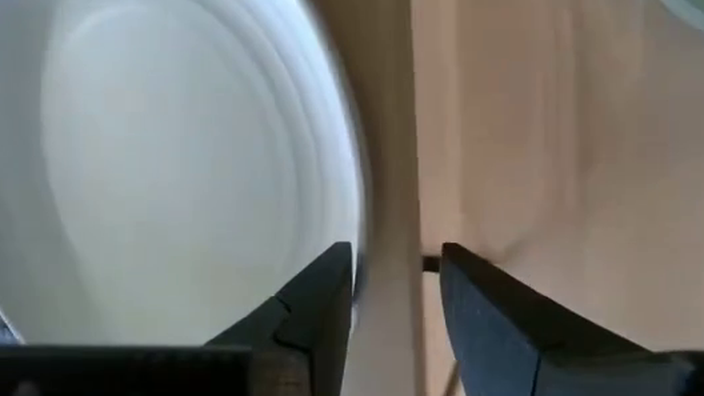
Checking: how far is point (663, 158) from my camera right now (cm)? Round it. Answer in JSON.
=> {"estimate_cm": 21}
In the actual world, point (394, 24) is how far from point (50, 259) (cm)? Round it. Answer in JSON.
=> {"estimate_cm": 18}
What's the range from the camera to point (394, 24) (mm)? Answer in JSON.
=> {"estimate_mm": 115}
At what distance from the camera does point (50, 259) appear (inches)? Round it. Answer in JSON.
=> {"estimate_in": 8}
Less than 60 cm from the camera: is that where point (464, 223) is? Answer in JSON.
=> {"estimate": true}
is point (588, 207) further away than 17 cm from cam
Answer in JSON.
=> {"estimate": true}
